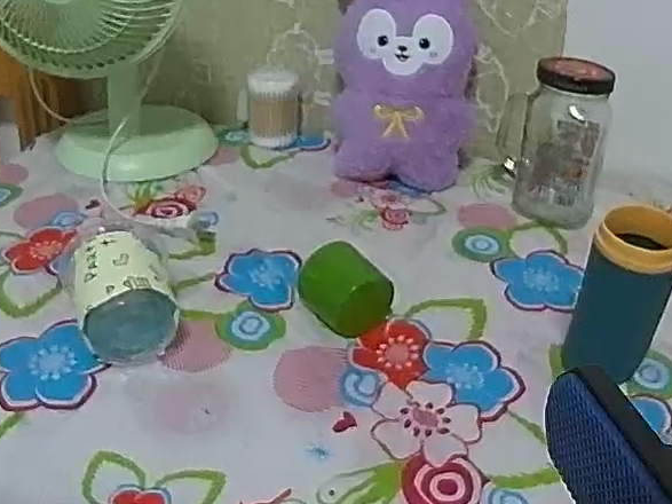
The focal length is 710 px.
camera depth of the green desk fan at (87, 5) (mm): 571
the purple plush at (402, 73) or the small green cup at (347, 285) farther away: purple plush
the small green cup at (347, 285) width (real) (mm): 68
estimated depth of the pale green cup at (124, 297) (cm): 41
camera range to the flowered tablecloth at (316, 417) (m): 0.39
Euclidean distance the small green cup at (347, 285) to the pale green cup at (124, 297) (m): 0.14
